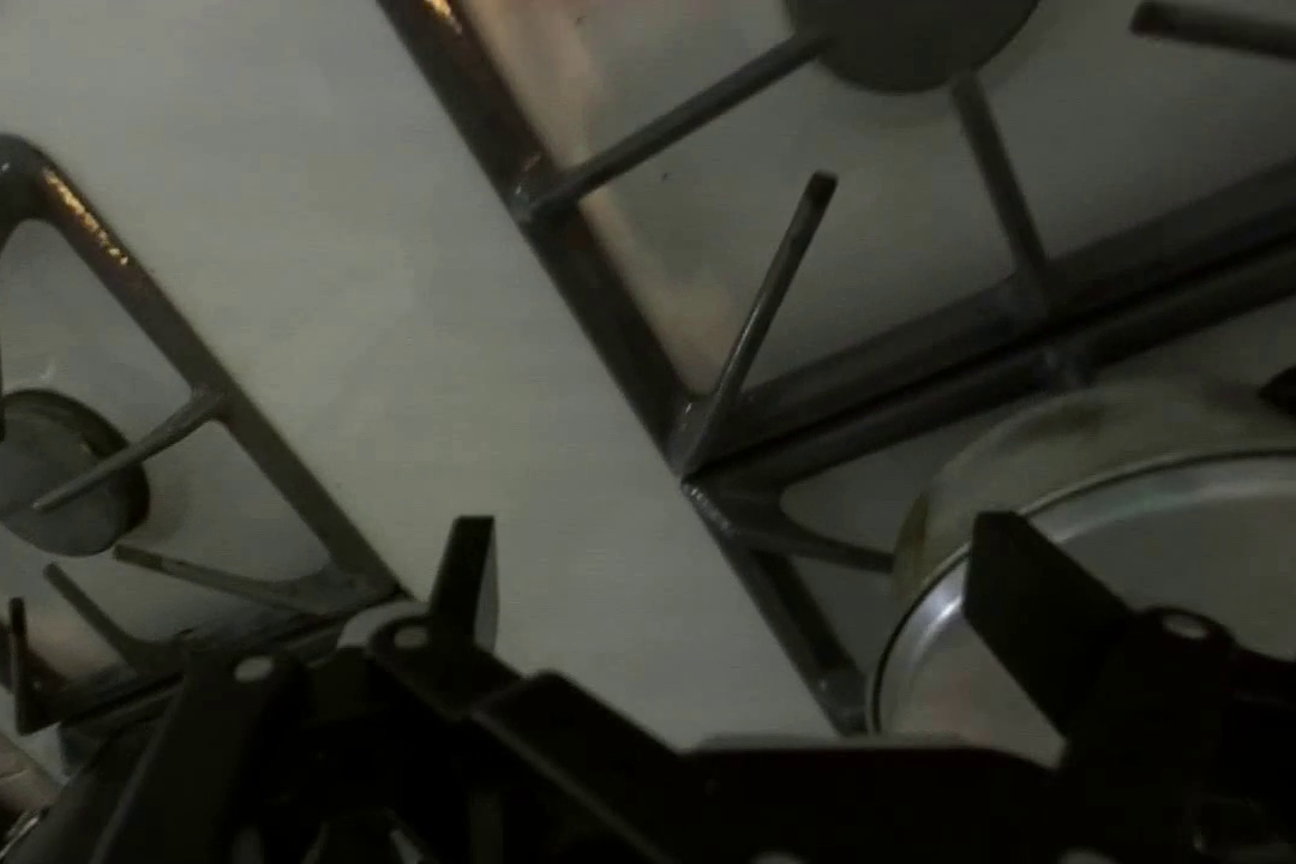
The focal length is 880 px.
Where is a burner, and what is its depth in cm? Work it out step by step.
Position in the image: (64, 439)
Edge pixels: (4, 412), (112, 544)
Size in the image = √((112 - 4)² + (544 - 412)²) = 171 px
Actual size ≈ 7.7 cm
Distance from the camera = focal length × actual size / size in the image = 880 × 7.7 / 171 = 39.6 cm
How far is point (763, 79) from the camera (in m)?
0.231
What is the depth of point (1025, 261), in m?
0.245
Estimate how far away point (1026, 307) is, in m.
0.263
